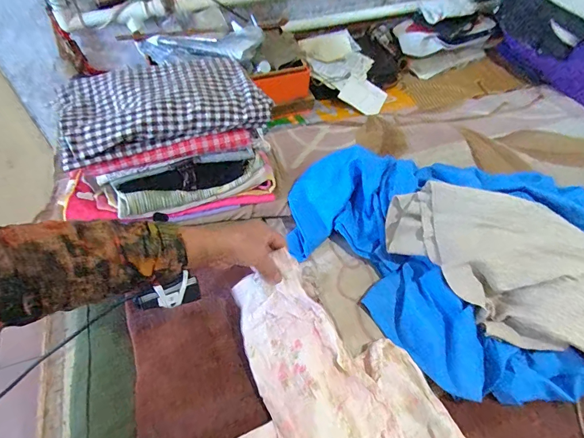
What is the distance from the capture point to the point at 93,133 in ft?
1.879

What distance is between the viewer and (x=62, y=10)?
1.037 metres

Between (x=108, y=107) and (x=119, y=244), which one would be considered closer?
(x=119, y=244)

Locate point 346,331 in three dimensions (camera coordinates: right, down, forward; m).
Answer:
(0.092, 0.188, 0.620)

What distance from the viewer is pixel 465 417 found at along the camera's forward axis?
0.529 m

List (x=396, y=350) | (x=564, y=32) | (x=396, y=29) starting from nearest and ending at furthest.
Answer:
(x=396, y=350) → (x=564, y=32) → (x=396, y=29)

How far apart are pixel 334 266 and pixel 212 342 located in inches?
10.01

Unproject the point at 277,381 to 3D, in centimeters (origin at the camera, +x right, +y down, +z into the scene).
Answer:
(-2.0, 22.8, 52.0)

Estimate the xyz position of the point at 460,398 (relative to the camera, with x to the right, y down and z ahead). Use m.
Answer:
(0.239, 0.254, 0.525)

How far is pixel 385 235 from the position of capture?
647mm

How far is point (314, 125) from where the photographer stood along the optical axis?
99.7 centimetres

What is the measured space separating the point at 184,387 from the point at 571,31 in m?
1.296

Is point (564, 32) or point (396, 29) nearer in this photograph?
point (564, 32)

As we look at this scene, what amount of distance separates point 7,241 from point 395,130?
0.872m

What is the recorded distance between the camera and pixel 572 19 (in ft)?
3.326

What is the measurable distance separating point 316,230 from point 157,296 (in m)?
0.343

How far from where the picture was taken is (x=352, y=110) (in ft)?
3.437

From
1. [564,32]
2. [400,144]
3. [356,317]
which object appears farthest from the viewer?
[564,32]

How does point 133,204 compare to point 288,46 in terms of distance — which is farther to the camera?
point 288,46

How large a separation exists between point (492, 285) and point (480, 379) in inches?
5.51

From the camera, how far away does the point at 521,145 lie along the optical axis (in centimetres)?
95.8

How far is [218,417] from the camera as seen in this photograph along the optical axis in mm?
503

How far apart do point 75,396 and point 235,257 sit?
0.346 meters
